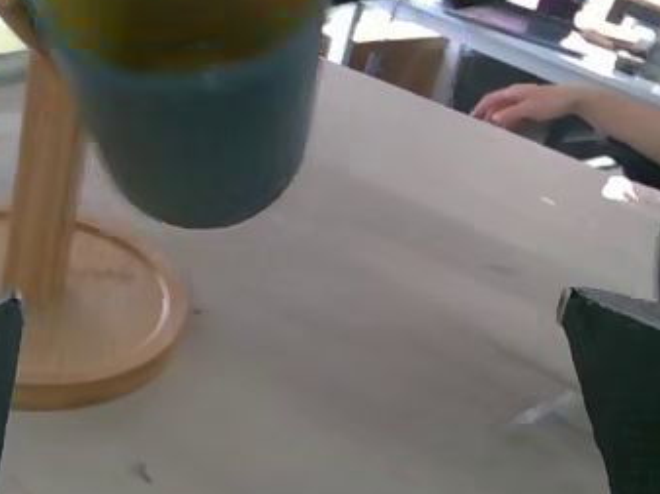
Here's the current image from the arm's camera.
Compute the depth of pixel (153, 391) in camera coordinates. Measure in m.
Around 0.281 m.

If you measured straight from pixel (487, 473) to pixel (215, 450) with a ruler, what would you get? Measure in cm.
Around 10.7 cm, point to point.

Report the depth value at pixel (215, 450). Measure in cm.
The camera is 26.5 cm from pixel (215, 450).

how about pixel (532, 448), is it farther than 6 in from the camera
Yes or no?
yes

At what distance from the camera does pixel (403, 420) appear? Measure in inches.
Close to 12.4 in.

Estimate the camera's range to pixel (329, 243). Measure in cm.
About 42.8 cm from the camera.

